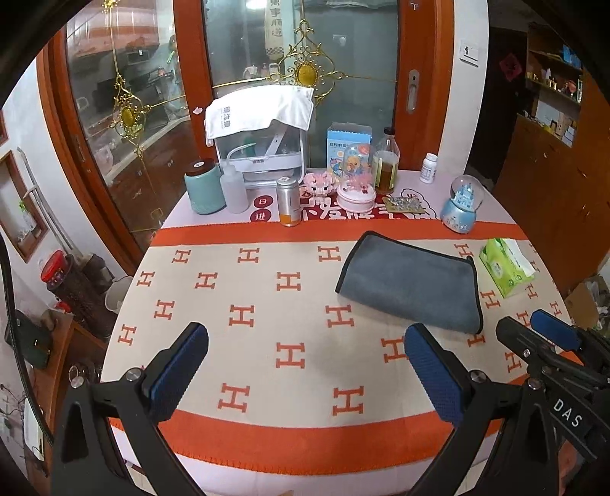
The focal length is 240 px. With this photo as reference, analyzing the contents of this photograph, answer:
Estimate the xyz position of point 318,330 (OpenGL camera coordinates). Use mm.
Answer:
(26, -120, -383)

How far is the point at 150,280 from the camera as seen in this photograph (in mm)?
464

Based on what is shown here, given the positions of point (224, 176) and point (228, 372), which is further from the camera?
point (224, 176)

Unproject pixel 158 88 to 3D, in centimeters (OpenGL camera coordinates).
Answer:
(-52.8, 61.7, -55.9)

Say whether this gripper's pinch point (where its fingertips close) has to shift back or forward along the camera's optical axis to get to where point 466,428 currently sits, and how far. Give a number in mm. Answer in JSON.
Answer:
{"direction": "back", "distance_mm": 88}

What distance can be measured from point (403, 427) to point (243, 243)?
48.8cm

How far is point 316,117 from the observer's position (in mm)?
681

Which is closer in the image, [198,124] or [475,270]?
[475,270]

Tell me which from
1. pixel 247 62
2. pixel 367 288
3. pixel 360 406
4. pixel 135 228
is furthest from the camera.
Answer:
pixel 135 228

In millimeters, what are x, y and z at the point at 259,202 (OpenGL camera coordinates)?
(-124, 157, -640)

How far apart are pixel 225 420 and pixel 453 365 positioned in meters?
0.339

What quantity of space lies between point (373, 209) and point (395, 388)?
450mm

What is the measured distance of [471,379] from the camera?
6.1 cm

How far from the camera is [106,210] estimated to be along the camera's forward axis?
89.4 cm

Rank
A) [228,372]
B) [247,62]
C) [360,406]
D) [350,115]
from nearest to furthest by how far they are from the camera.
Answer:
[360,406] < [228,372] < [247,62] < [350,115]

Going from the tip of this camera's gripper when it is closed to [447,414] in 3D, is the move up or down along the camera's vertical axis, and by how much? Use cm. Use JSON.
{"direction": "down", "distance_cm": 2.4}

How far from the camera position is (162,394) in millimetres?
64

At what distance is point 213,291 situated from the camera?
1.446 feet

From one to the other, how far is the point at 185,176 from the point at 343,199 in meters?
0.424

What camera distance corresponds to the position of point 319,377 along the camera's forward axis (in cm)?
32.7

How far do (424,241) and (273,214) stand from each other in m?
0.385

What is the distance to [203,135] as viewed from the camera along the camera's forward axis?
25.84 inches

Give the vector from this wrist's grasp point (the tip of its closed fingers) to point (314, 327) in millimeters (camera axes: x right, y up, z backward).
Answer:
(19, -82, -255)

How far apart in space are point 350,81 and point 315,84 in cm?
11.4

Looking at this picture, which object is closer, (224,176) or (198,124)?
(224,176)

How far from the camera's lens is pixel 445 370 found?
70 millimetres

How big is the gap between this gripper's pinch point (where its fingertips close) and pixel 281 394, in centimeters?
24.9
